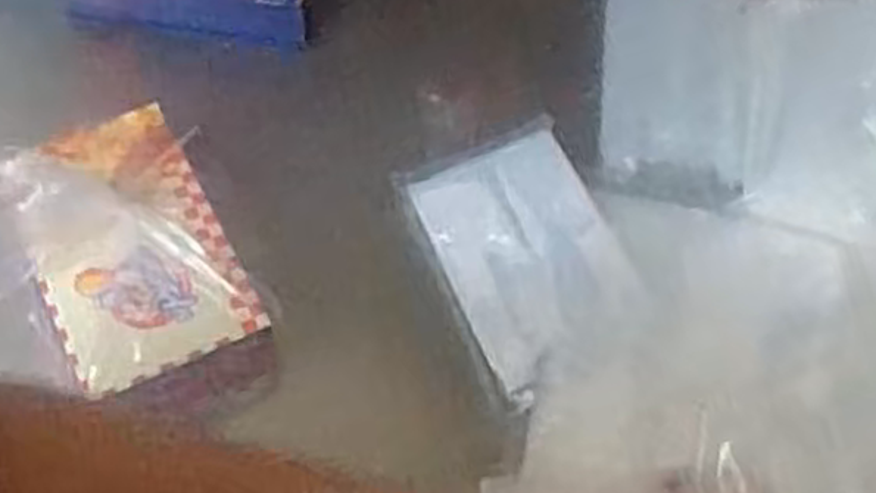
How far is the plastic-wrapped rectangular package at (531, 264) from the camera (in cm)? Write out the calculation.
Endpoints: (412, 174), (532, 405)
True size ≈ 16.5 cm
Apparent size = sqrt((532 - 412)^2 + (405 - 174)^2) = 260 px
Focal length ≈ 1120 px
Depth = focal length * true size / apparent size = 1120 * 16.5 / 260 = 71.1 cm
